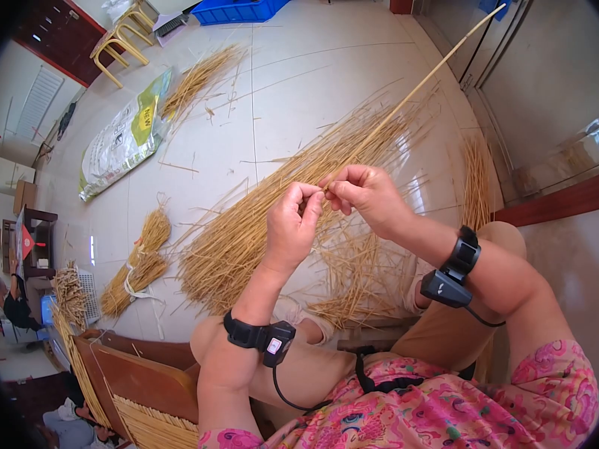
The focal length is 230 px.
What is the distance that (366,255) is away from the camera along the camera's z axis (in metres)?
0.694

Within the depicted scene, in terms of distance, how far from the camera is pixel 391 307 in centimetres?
66.8

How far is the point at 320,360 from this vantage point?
42.2cm

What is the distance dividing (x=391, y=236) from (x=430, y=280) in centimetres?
7.5

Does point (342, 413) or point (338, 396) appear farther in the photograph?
point (338, 396)

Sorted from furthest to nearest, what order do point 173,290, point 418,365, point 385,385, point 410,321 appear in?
1. point 173,290
2. point 410,321
3. point 418,365
4. point 385,385

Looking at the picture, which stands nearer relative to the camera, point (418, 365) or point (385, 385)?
point (385, 385)

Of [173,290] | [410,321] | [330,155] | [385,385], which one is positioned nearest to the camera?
[385,385]

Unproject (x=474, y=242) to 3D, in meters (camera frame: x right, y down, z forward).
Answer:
(0.213, 0.024, 0.221)

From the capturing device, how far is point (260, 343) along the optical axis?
0.289m

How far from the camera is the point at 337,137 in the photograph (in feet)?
2.463

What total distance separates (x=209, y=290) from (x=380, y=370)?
623mm

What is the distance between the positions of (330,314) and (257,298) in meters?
0.475

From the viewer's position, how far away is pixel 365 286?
672 millimetres

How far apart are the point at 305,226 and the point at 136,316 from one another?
1.114m

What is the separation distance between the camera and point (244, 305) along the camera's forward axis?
28.9cm

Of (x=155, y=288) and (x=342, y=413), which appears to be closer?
(x=342, y=413)

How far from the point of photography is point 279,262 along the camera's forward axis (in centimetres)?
29.4

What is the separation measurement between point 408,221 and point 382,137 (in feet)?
1.792

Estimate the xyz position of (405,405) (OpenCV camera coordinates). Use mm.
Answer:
(131, 236, 204)

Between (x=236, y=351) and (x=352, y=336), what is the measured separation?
486mm

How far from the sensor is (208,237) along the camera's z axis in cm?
79.6

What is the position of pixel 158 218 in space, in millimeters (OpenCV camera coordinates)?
(-580, -19, 817)
